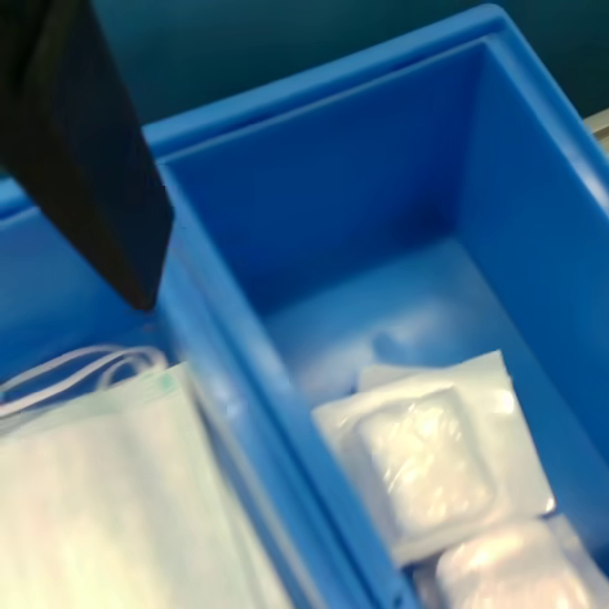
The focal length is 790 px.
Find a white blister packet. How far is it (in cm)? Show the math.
Pixel: (434, 448)
Endpoints: (404, 378), (463, 538)
Size in the image = √((463 − 404)² + (538 − 378)²) = 171 px
Physical size ≈ 6.4 cm
Depth = focal length × physical size / size in the image = 790 × 6.4 / 171 = 29.6 cm
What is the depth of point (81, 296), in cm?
32.4
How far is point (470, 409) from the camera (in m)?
0.32
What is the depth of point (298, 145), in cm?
30.0
